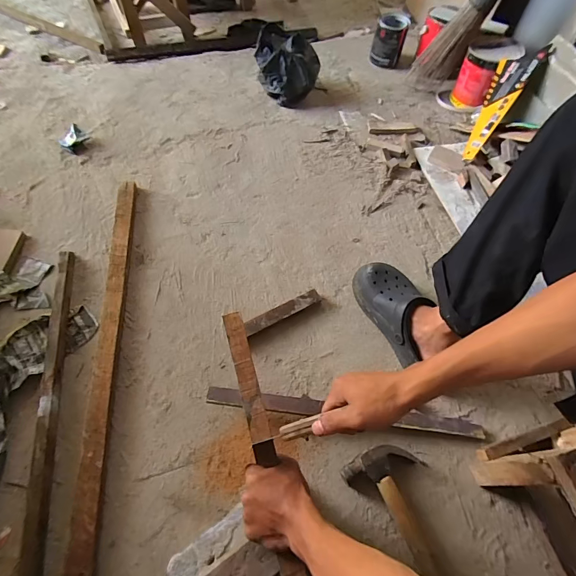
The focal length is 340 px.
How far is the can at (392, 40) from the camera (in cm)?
120.6
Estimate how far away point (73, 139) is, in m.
0.962
